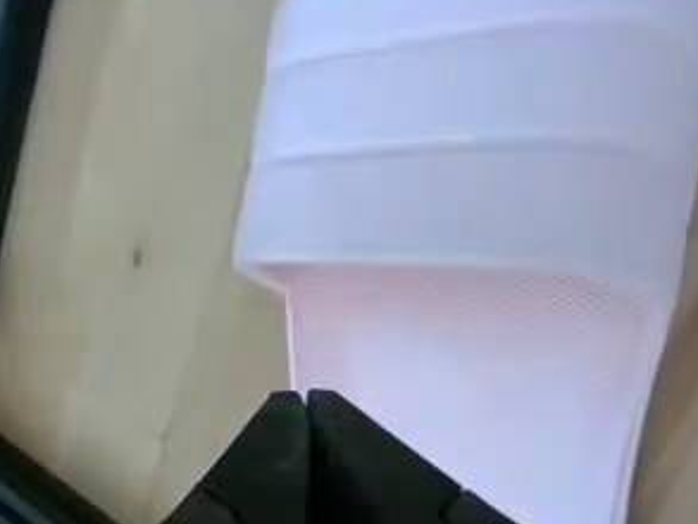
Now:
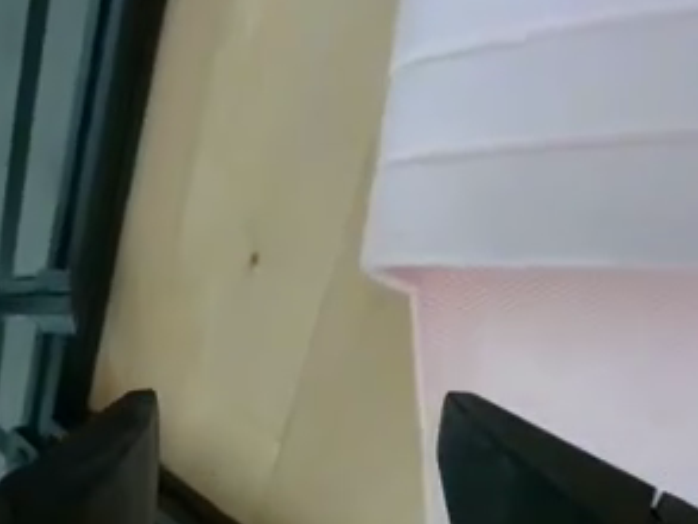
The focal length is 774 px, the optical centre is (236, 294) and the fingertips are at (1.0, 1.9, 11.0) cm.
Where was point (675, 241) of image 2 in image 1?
[514, 241]
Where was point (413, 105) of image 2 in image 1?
[285, 107]
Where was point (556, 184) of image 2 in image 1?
[411, 186]
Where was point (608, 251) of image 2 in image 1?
[455, 249]
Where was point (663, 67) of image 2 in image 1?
[504, 79]
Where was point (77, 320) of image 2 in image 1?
out of view
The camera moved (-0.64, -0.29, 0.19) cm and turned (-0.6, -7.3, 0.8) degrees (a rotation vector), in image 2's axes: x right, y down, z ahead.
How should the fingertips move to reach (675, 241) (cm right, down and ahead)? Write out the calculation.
Match in image 1: (514, 241)
Lens distortion: small
Without the rotation = (514, 241) rotated by (0.6, 7.3, -0.8) degrees = (631, 225)
Parallax in x = 631 − 675 = -44 px
Pixels from centre = 631 − 236 = 395 px
Depth = (focal length × move right − pixels from centre × move ahead) / parallax = (774 × (-0.64) − 395 × 0.19) / (-44) = (-495.36 − 75.05) / (-44) = -570.41 / (-44) = 13.0 cm
Right of the camera = (x − centre x) × depth / focal length = (675 − 236) × 13.0 / 774 = 7.4 cm
Down from the camera = (y − centre y) × depth / focal length = (241 − 294) × 13.0 / 774 = -0.9 cm
Offset = (right, down, depth) − fingertips = (7.4, -0.9, 13.0) − (1.0, 1.9, 11.0) = (6.4, -2.8, 2.0) cm
Would closing now pinch that exact spot? no
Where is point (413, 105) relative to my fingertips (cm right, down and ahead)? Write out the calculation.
Match in image 1: (285, 107)
Lens distortion: small
Without the rotation = (285, 107) rotated by (0.6, 7.3, -0.8) degrees = (383, 94)
Parallax in x = 383 − 413 = -30 px
Pixels from centre = 383 − 236 = 147 px
Depth = (focal length × move right − pixels from centre × move ahead) / parallax = (774 × (-0.64) − 147 × 0.19) / (-30) = (-495.36 − 27.93) / (-30) = -523.29 / (-30) = 17.4 cm
Right of the camera = (x − centre x) × depth / focal length = (413 − 236) × 17.4 / 774 = 4.0 cm
Down from the camera = (y − centre y) × depth / focal length = (105 − 294) × 17.4 / 774 = -4.2 cm
Offset = (right, down, depth) − fingertips = (4.0, -4.2, 17.4) − (1.0, 1.9, 11.0) = (3.0, -6.1, 6.4) cm
Would closing now pinch that exact spot? no
